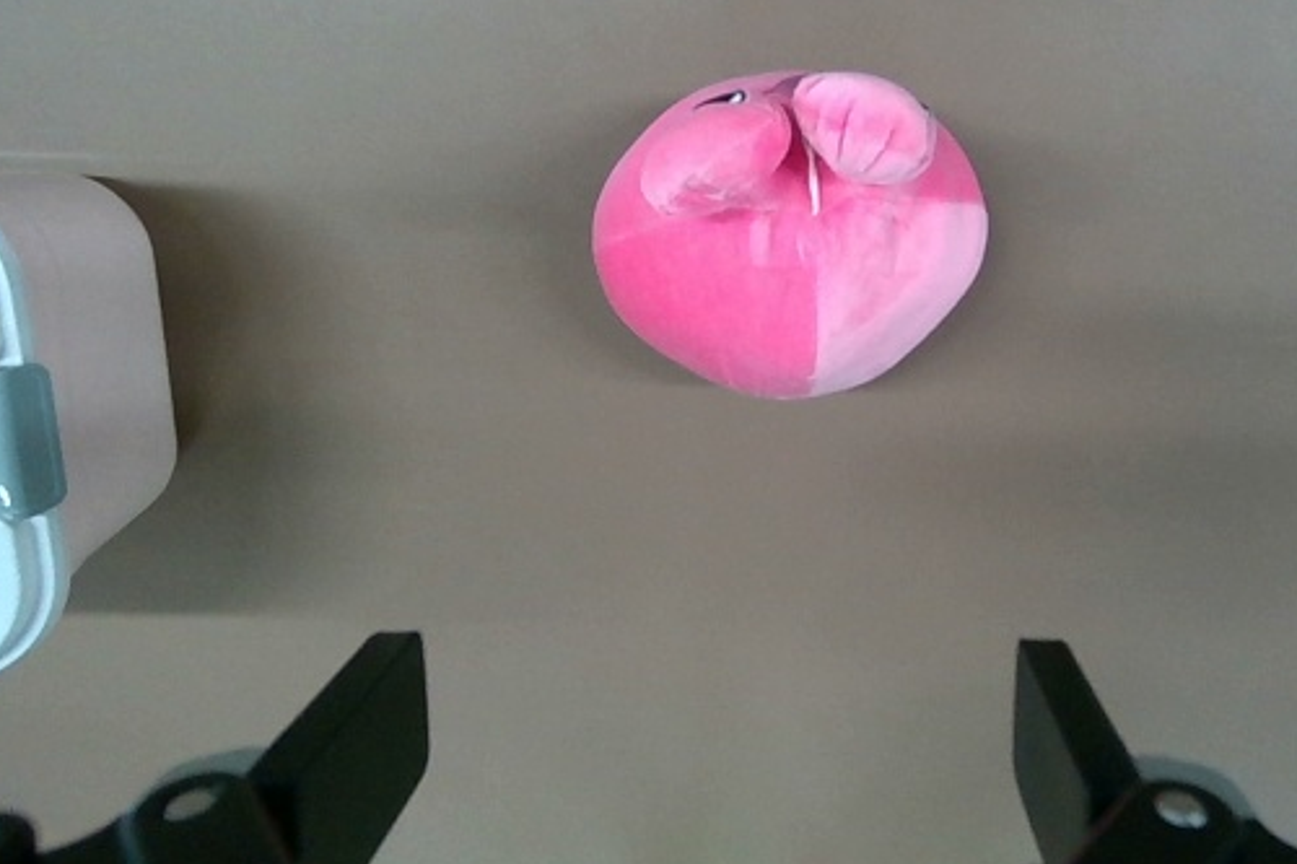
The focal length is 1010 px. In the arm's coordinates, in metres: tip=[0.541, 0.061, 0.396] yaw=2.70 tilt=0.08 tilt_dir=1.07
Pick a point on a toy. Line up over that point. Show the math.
Toy: at (795, 232)
Spot straight below the gripper: (768, 322)
Error right in the picture ≈ 0.011 m
Error up in the picture ≈ 0.040 m
Picture right, in the arm's axes = (cos(yaw), sin(yaw)) = (cos(2.70), sin(2.70)) = (-0.904, 0.427)
Picture up, in the arm's axes = (-sin(yaw), cos(yaw)) = (-0.427, -0.904)
Move = error right × picture right + error up × picture up = 0.011 × (-0.904, 0.427) + 0.040 × (-0.427, -0.904) = (-0.027, -0.031) m
Goal = tip + move = (0.541, 0.061) + (-0.027, -0.031) = (0.514, 0.030) m
Length of the move = √((-0.027)² + (-0.031)²) = 0.041 m
Lined up before the move (within 0.02 m)? 0.041 ≥ 0.02, so no
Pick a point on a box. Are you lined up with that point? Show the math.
Box: at (40, 424)
Spot straight below the gripper: (768, 322)
Error right in the picture ≈ -0.296 m
Error up in the picture ≈ -0.034 m
Picture right, in the arm's axes = (cos(yaw), sin(yaw)) = (cos(2.70), sin(2.70)) = (-0.904, 0.427)
Picture up, in the arm's axes = (-sin(yaw), cos(yaw)) = (-0.427, -0.904)
Move = error right × picture right + error up × picture up = -0.296 × (-0.904, 0.427) + (-0.034) × (-0.427, -0.904) = (0.282, -0.096) m
Goal = tip + move = (0.541, 0.061) + (0.282, -0.096) = (0.823, -0.035) m
Length of the move = √(0.282² + (-0.096)²) = 0.298 m
Lined up (within 0.02 m)? 0.298 ≥ 0.02, so no
